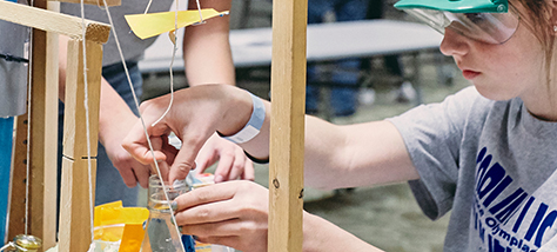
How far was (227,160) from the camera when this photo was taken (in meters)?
1.37

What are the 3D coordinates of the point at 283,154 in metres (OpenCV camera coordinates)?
(0.01, 0.03, 0.98)

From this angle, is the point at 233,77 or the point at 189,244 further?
the point at 233,77

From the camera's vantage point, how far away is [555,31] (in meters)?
1.26

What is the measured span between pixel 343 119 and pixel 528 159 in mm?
4692

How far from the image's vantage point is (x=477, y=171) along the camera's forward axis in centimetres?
145

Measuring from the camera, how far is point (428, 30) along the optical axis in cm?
482

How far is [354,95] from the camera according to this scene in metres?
6.22

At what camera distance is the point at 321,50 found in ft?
13.2

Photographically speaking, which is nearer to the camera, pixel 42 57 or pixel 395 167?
pixel 42 57

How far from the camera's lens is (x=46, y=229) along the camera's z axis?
128cm

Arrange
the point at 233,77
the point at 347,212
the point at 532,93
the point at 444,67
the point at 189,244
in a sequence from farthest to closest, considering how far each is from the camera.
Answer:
the point at 444,67 → the point at 347,212 → the point at 233,77 → the point at 532,93 → the point at 189,244

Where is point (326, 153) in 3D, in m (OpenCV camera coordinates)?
(0.07, 0.04, 1.50)

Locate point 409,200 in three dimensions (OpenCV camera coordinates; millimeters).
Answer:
(613, 350, 4473)

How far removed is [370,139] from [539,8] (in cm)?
39

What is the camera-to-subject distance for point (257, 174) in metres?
4.39

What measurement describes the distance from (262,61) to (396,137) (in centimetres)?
210

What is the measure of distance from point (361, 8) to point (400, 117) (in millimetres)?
4782

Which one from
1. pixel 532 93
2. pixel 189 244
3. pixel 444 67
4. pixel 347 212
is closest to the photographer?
pixel 189 244

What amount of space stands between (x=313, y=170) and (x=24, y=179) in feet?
1.50

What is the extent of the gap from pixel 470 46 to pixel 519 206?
248 millimetres

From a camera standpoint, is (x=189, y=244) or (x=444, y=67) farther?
(x=444, y=67)

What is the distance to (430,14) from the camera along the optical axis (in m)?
1.23
